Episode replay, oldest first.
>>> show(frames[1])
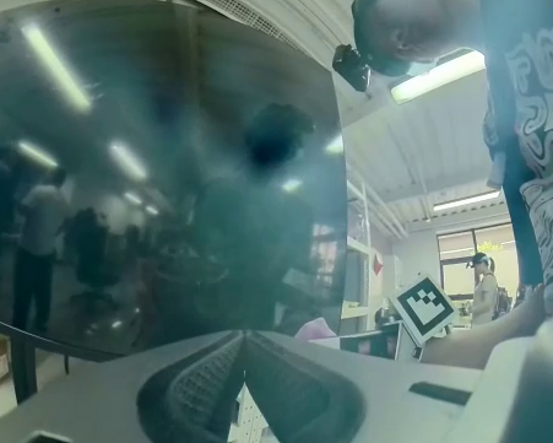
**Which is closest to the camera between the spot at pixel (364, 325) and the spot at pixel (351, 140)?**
the spot at pixel (364, 325)

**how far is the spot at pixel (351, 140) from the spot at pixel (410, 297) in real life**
2.60 meters

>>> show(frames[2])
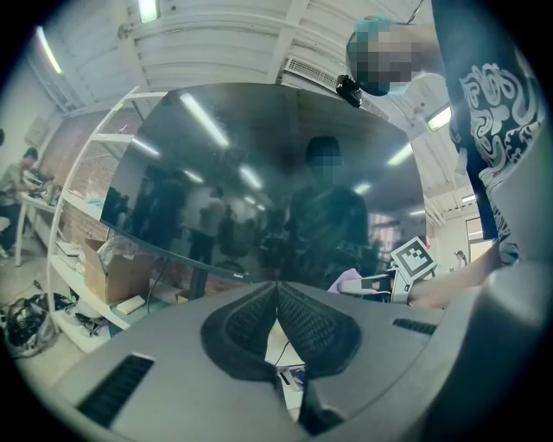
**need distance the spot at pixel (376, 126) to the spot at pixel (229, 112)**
0.63 meters

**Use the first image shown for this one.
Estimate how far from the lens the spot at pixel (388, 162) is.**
2.71 meters

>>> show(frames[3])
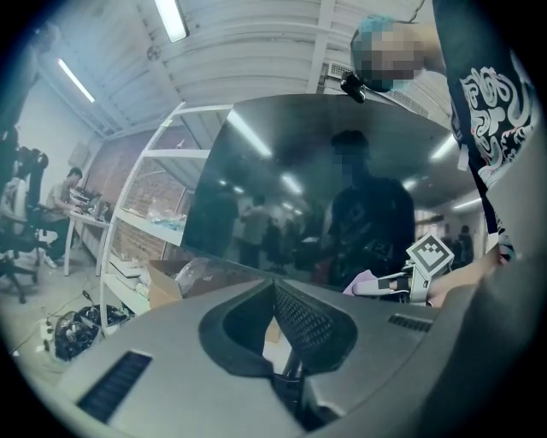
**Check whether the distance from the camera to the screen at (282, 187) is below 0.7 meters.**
yep

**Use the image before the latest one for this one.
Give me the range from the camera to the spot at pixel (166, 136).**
0.35 meters

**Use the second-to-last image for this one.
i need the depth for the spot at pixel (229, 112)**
0.40 meters

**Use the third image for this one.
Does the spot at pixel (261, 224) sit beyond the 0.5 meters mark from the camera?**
nope

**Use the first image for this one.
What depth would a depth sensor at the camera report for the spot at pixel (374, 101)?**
1.84 meters

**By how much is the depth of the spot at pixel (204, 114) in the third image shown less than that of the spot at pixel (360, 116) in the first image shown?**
1.16 meters

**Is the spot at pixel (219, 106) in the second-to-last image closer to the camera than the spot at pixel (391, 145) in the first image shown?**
yep

